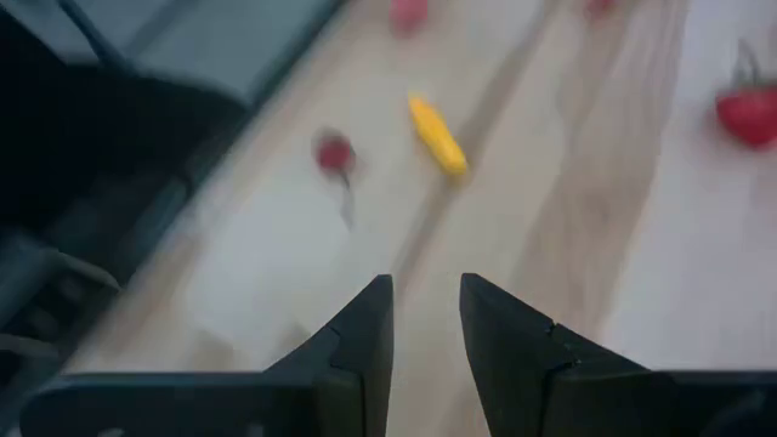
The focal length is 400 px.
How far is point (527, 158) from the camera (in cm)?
22.6
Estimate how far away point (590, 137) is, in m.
0.23
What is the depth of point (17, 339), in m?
0.18
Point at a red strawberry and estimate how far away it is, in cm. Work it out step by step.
Position in the image: (746, 107)
Edges: (746, 89), (746, 143)
Apparent size = 143 - 89 = 54 px
Actual size ≈ 2.8 cm
Depth = focal length · actual size / apparent size = 400 · 2.8 / 54 = 20.7 cm
